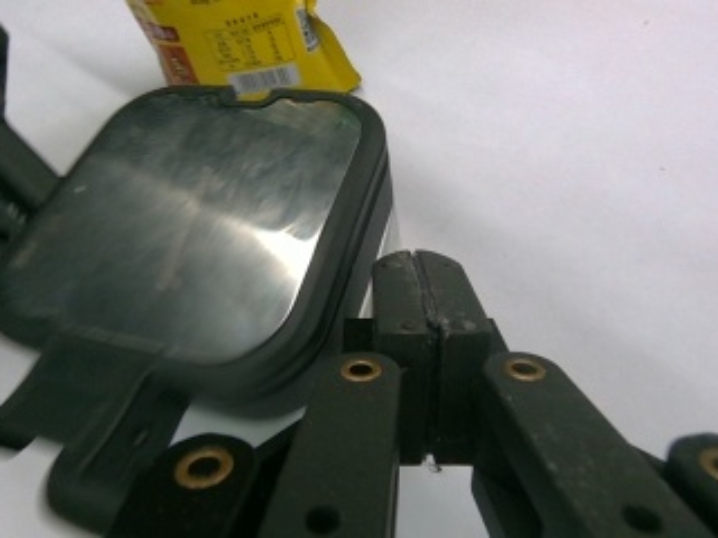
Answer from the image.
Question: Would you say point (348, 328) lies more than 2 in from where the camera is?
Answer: Yes

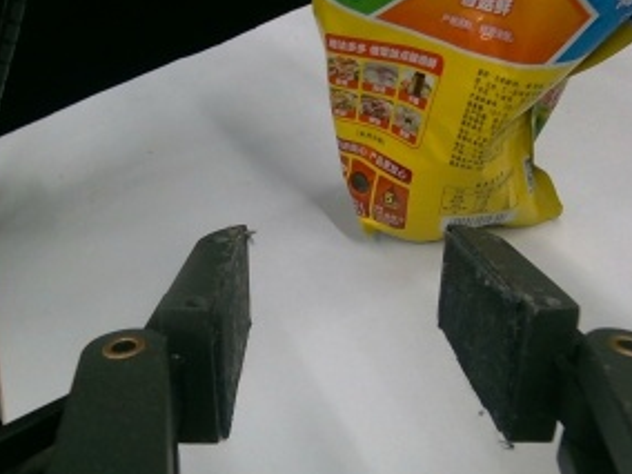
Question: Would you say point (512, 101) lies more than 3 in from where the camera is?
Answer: Yes

